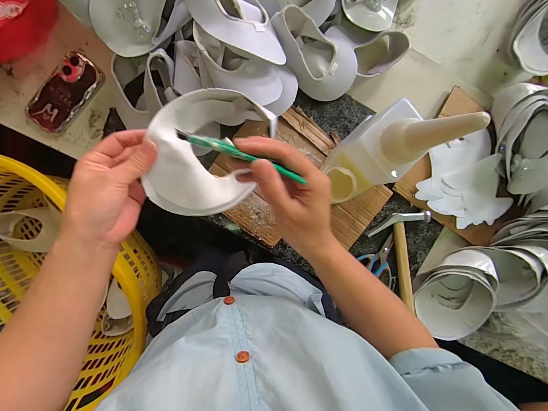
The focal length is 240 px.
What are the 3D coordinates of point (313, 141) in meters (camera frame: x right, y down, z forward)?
(0.083, -0.135, 0.502)

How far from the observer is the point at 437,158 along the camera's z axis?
514 mm

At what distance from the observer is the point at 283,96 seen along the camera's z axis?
1.445 feet

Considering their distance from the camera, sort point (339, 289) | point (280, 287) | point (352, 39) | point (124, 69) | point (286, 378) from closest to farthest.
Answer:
point (286, 378) < point (339, 289) < point (280, 287) < point (124, 69) < point (352, 39)

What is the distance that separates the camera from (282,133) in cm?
49.8

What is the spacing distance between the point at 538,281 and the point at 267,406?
0.588 meters

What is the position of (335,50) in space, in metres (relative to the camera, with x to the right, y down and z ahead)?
(0.113, -0.284, 0.436)

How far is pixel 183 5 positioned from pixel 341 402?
54.3cm

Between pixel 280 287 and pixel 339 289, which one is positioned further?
pixel 280 287

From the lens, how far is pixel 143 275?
614 mm

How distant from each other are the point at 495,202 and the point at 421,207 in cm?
16.5

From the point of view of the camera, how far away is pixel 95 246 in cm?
23.6

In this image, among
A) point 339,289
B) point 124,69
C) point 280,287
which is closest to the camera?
point 339,289

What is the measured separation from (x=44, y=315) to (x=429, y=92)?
2.432 ft

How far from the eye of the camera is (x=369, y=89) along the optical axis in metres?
0.527

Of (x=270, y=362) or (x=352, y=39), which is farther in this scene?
(x=352, y=39)

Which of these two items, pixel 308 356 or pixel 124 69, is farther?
pixel 124 69

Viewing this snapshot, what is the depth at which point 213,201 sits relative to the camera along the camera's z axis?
12.26 inches

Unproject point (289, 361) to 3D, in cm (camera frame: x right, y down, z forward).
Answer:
(1.5, 14.4, 22.0)

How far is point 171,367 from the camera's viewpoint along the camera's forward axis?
20.1 centimetres

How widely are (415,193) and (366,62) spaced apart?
0.312m

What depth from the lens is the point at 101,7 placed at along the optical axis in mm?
354

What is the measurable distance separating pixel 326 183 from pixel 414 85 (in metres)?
0.484
